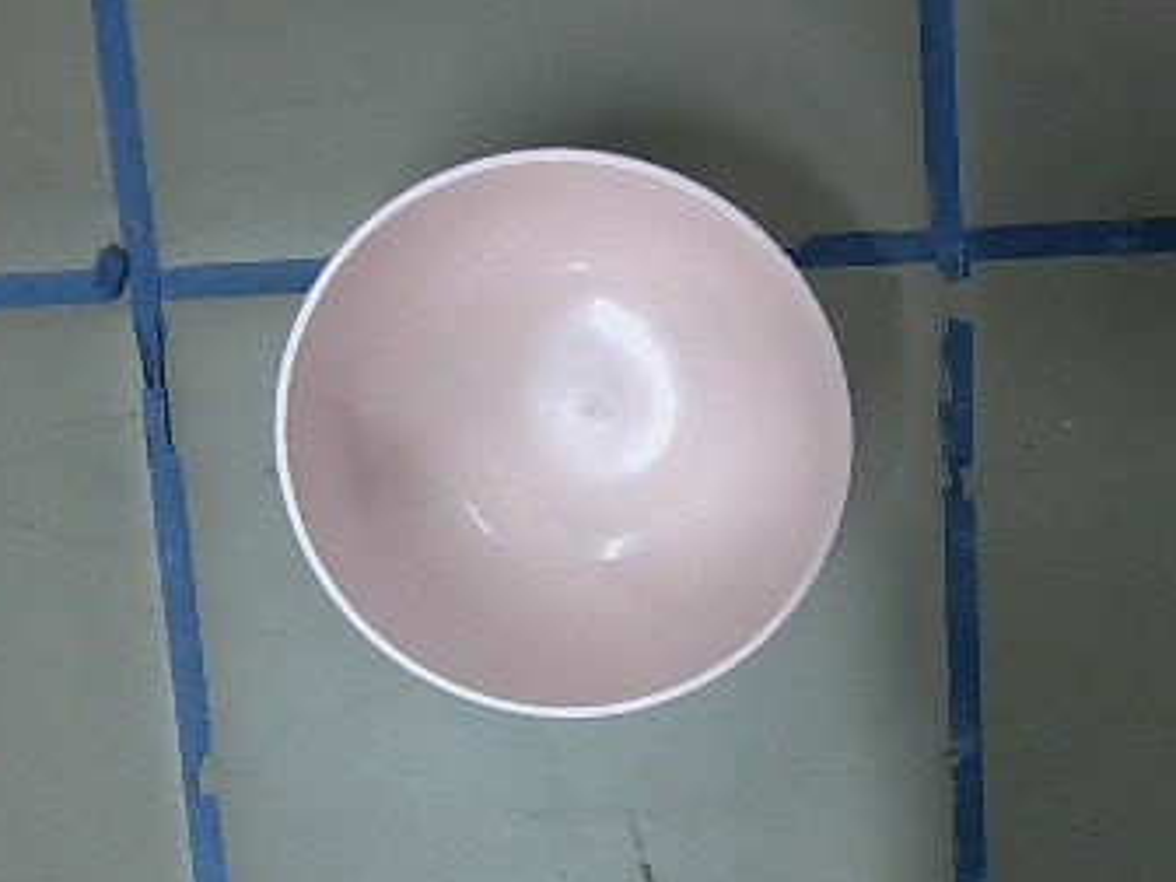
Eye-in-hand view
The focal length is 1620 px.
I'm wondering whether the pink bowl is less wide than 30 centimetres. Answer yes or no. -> Yes
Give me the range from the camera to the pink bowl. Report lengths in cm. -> About 48.0 centimetres
